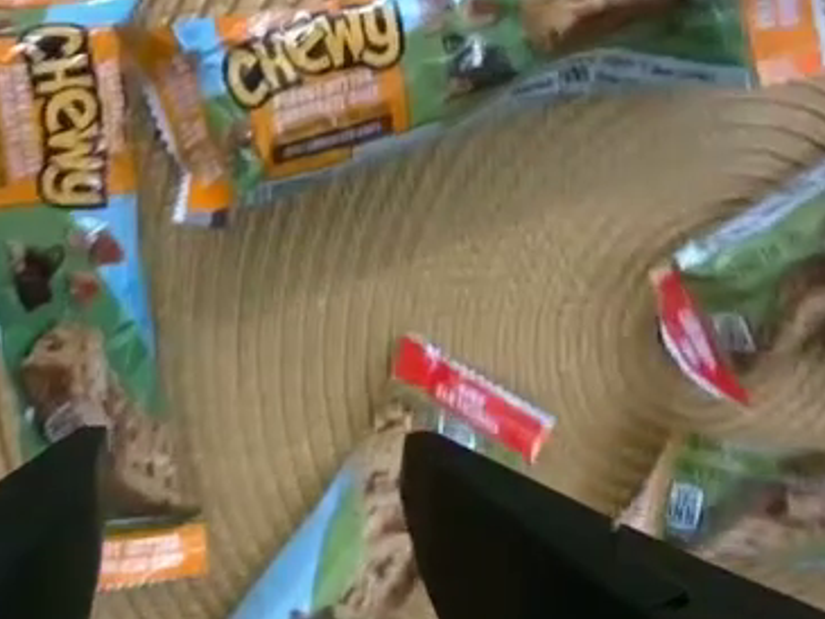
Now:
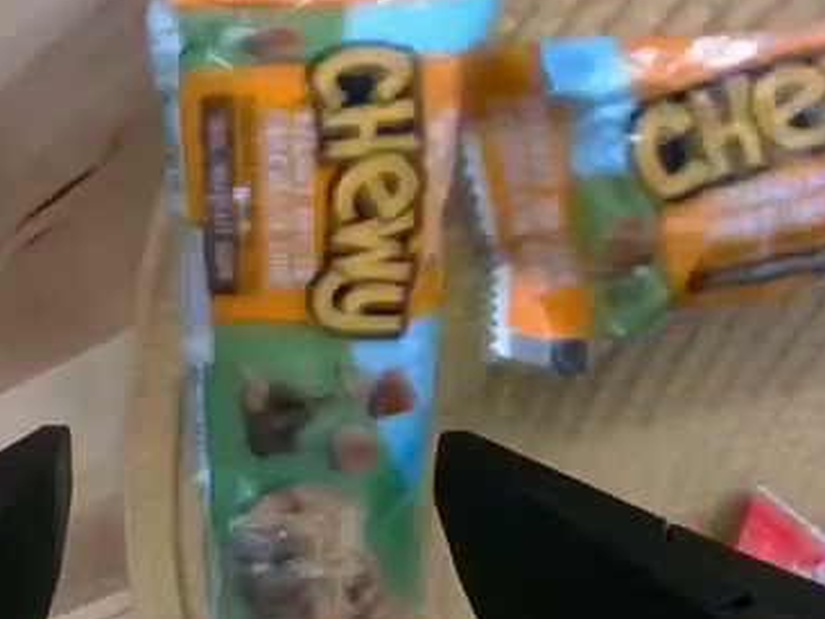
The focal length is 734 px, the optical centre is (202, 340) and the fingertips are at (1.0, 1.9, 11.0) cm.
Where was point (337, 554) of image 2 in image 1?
[90, 375]
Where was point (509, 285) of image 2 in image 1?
[189, 184]
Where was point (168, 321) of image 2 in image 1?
out of view
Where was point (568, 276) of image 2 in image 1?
[218, 169]
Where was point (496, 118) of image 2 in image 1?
[163, 77]
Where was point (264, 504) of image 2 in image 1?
[38, 347]
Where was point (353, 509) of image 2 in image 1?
[94, 338]
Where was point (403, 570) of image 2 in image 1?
[143, 388]
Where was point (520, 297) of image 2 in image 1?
[195, 189]
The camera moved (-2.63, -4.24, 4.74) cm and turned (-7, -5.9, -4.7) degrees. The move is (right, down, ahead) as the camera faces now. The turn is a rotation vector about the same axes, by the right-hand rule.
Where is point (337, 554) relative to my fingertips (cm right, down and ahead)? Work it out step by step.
Same point in image 1: (90, 375)
Lens distortion: small
Without the rotation = (90, 375) rotated by (7, 5.9, 4.7) degrees = (167, 279)
Parallax in y = 279 - 554 = -275 px
Pixels from centre = 279 - 340 = -61 px
Depth = (focal length * move down - pixels from centre * move ahead) / parallax = (734 * (-4.24) - (-61) * 4.74) / (-275) = (-3112.16 - (-289.14)) / (-275) = -2823.02 / (-275) = 10.3 cm
Right of the camera = (x - centre x) * depth / focal length = (337 - 202) * 10.3 / 734 = 1.9 cm
Down from the camera = (y - centre y) * depth / focal length = (554 - 340) * 10.3 / 734 = 3.0 cm
From the fingertips = (right, down, depth) - fingertips = (1.9, 3.0, 10.3) - (1.0, 1.9, 11.0) = (0.9, 1.1, -0.7) cm
Between the fingers? yes
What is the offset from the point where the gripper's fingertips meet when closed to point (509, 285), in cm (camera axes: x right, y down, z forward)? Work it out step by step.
Same point in image 1: (189, 184)
Lens distortion: small
Without the rotation = (189, 184) rotated by (7, 5.9, 4.7) degrees = (283, 89)
Parallax in x = 283 - 509 = -226 px
Pixels from centre = 283 - 202 = 81 px
Depth = (focal length * move right - pixels from centre * move ahead) / parallax = (734 * (-2.63) - 81 * 4.74) / (-226) = (-1930.42 - 383.94) / (-226) = -2314.36 / (-226) = 10.2 cm
Right of the camera = (x - centre x) * depth / focal length = (509 - 202) * 10.2 / 734 = 4.3 cm
Down from the camera = (y - centre y) * depth / focal length = (285 - 340) * 10.2 / 734 = -0.8 cm
From the fingertips = (right, down, depth) - fingertips = (4.3, -0.8, 10.2) - (1.0, 1.9, 11.0) = (3.3, -2.7, -0.8) cm
Between the fingers? no
